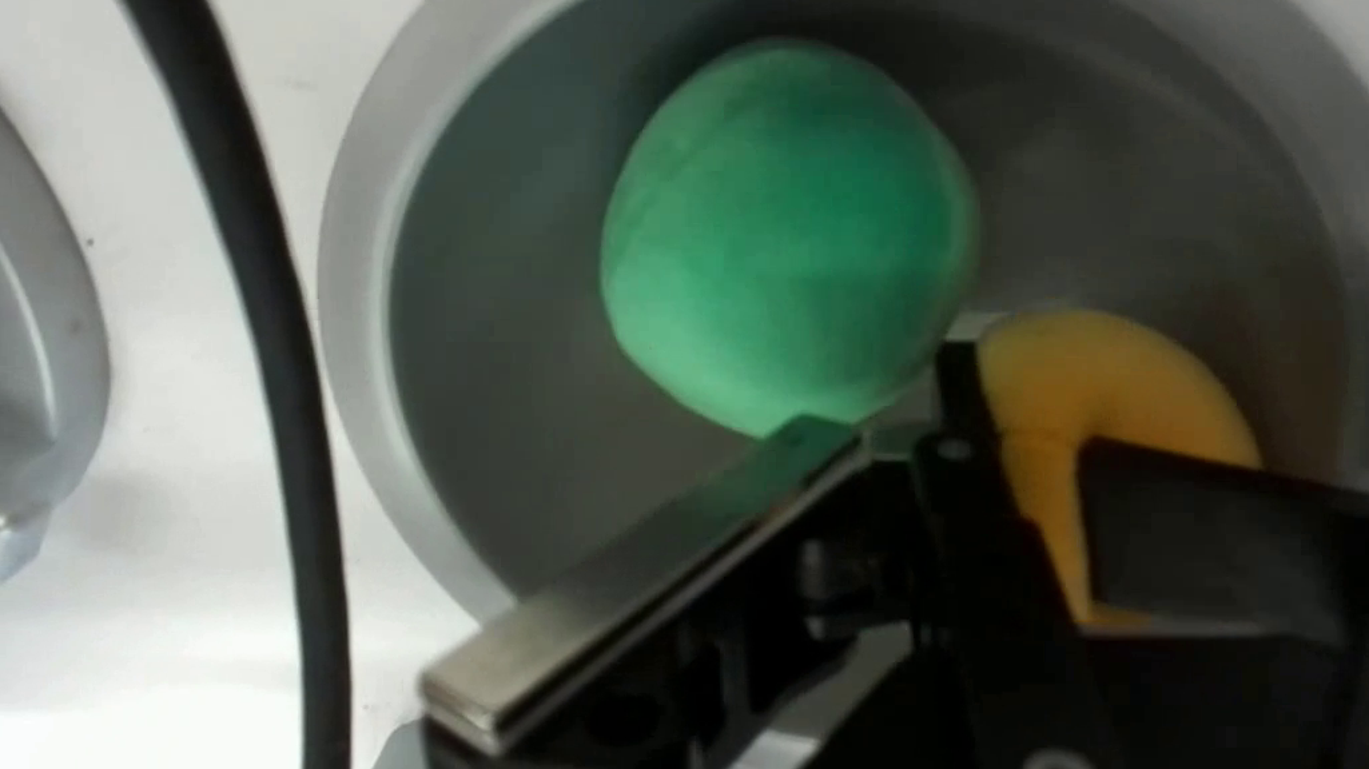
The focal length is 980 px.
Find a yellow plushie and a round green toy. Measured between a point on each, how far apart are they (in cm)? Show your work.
Yellow plushie: at (1089, 378), depth ≈ 13.0 cm
Round green toy: at (792, 218), depth ≈ 12.1 cm
Offset in the image plane ≈ 4.4 cm
Depth offset = 13.0 - 12.1 = 0.9 cm
Straight-line distance = sqrt(offset in the image plane^2 + depth offset^2) = sqrt(4.4^2 + 0.9^2) = 4.5 cm
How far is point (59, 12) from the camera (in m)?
0.139
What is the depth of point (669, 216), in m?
0.124
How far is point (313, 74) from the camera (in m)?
0.138
